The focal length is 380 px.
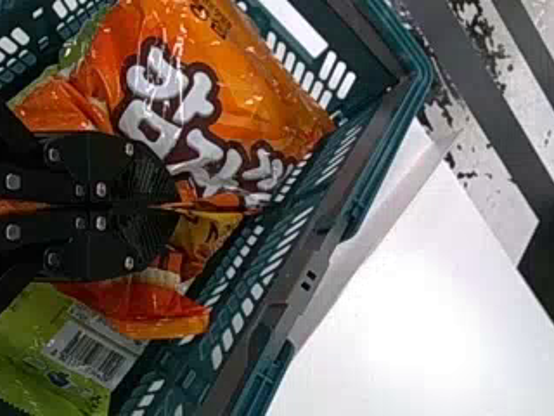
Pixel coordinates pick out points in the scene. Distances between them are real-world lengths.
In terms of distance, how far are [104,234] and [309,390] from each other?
240mm

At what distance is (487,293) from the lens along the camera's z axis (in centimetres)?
43.1

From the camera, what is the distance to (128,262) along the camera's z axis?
0.183m

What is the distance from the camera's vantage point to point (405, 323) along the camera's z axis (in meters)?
0.379

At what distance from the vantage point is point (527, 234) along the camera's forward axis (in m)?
1.813

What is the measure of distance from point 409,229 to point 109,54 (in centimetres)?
31.9

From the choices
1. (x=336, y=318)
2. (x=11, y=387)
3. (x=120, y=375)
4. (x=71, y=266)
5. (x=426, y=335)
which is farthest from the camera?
(x=426, y=335)

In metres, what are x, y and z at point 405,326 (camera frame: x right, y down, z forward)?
(0.132, 0.122, 0.379)

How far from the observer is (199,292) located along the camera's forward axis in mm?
299

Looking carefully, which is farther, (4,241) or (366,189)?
(366,189)

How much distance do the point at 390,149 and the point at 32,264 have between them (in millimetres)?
177

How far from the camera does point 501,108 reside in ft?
6.180

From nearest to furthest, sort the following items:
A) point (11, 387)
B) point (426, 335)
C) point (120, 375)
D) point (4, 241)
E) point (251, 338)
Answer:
1. point (4, 241)
2. point (251, 338)
3. point (11, 387)
4. point (120, 375)
5. point (426, 335)

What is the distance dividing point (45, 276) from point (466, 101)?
1976 mm

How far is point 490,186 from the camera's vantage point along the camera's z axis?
174.1 centimetres

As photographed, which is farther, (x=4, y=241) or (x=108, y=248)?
(x=108, y=248)

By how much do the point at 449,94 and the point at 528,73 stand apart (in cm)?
75.9

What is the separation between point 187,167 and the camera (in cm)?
24.0

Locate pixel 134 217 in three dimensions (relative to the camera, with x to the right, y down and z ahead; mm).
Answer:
(-70, 5, 188)

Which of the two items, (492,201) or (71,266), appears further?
(492,201)

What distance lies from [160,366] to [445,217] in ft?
1.097

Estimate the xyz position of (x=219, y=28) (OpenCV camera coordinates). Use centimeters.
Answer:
(-3.5, -10.9, 22.9)

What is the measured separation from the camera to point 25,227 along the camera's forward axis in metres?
0.138
